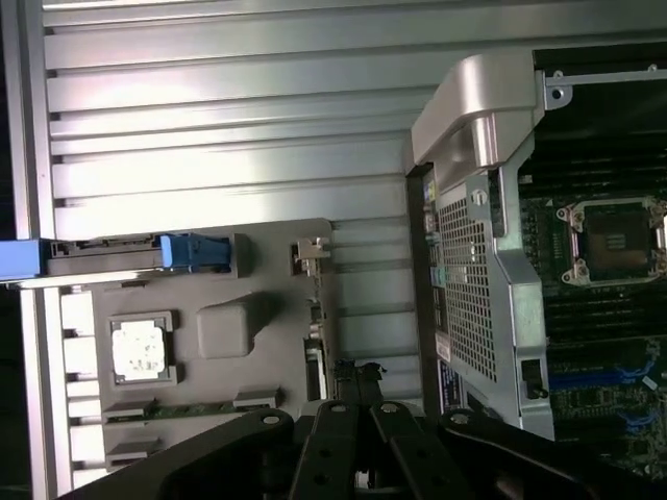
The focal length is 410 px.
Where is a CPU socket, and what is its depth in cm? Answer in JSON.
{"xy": [617, 234], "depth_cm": 35.9}
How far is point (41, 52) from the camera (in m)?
0.380
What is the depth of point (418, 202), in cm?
36.0
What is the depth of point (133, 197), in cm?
37.7
